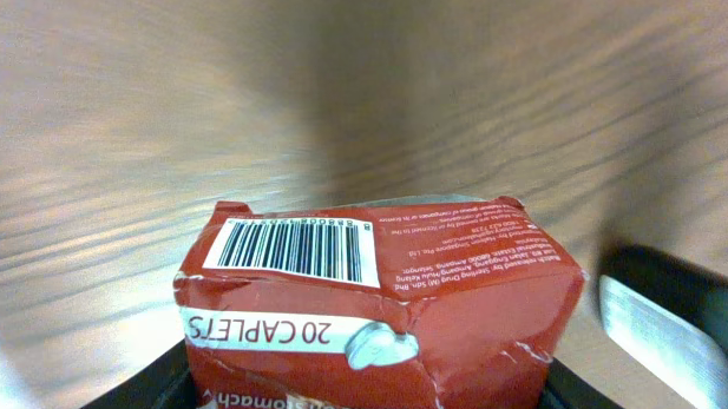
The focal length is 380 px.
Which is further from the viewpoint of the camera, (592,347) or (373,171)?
(592,347)

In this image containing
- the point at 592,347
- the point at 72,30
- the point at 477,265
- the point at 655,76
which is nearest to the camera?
the point at 477,265

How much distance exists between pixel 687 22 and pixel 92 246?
28.2 centimetres

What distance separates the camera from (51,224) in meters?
0.168

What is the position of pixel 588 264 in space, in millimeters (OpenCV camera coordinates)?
(110, 30, 188)

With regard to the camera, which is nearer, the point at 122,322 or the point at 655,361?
the point at 655,361

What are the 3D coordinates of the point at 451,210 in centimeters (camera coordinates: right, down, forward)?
(1.7, 0.1, 7.6)

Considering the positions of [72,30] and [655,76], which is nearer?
[72,30]

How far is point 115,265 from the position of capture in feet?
0.570

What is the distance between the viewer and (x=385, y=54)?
0.161 m

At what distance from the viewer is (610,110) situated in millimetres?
172

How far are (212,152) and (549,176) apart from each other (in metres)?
0.152

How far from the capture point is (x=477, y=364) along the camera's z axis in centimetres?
6.3

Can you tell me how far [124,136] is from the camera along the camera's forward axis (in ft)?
0.529

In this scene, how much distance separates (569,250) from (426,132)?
0.091 meters

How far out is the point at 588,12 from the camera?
0.163 metres

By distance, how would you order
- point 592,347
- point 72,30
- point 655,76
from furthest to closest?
point 592,347
point 655,76
point 72,30

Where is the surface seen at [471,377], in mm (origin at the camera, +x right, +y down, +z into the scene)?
(18, 28, 63)

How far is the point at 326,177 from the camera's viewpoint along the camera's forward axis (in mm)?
171

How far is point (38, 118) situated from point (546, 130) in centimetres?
21.9

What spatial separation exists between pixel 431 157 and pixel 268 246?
0.397 ft

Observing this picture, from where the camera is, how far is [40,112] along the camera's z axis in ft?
0.514

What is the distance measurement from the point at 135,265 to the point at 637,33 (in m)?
0.248
